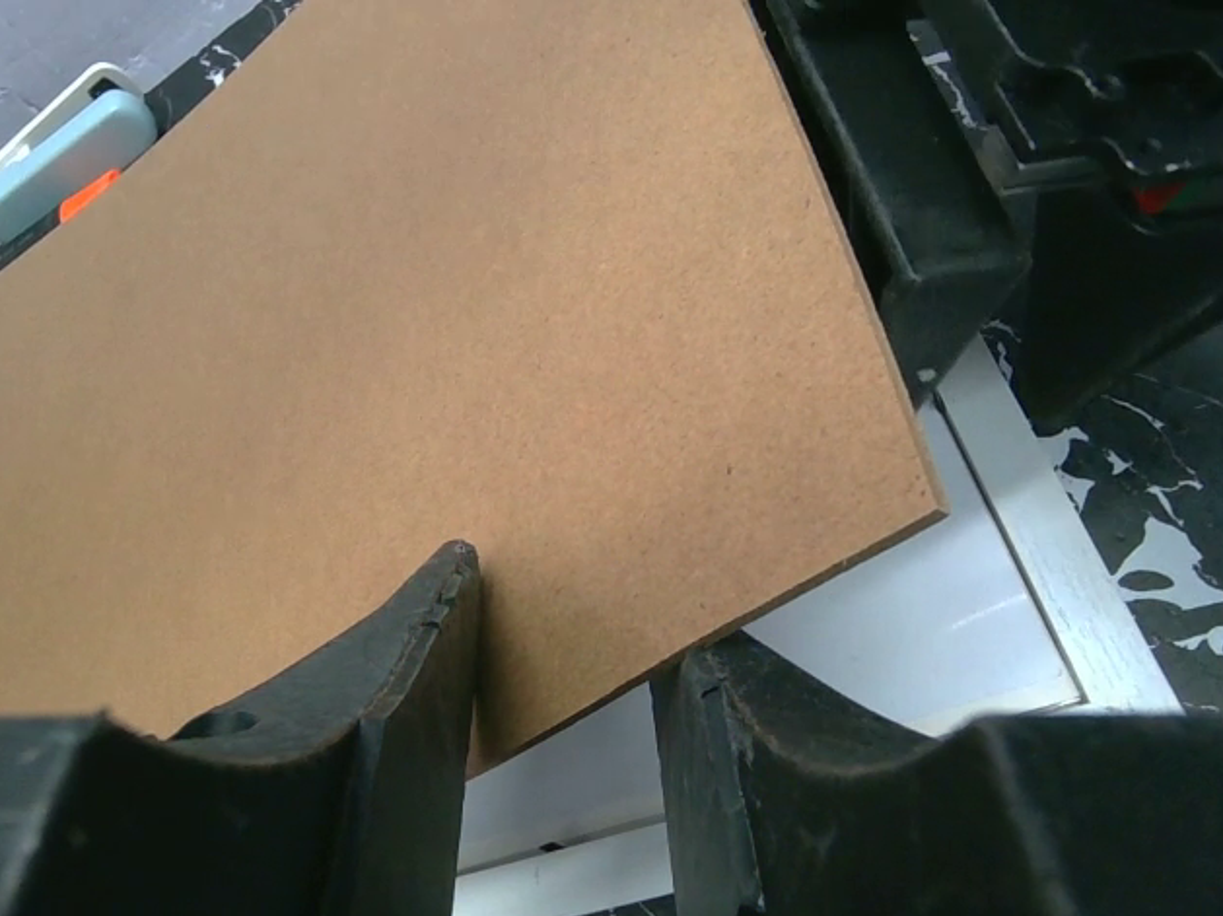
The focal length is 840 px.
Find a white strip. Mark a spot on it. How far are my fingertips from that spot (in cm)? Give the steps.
Where the fingertips would meet: at (566, 575), depth ≈ 14.9 cm
White strip: at (1107, 656), depth ≈ 17.6 cm
Forward = object depth − fingertip depth = 17.6 − 14.9 = 2.7 cm
Right of the fingertips ≈ 11.4 cm
Down from the fingertips ≈ 2.1 cm
Total distance = √(forward² + right² + down²) = √(2.7² + 11.4² + 2.1²) = 11.9 cm
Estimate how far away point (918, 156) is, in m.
0.132
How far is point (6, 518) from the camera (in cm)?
31.0
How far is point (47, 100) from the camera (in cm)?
45.7
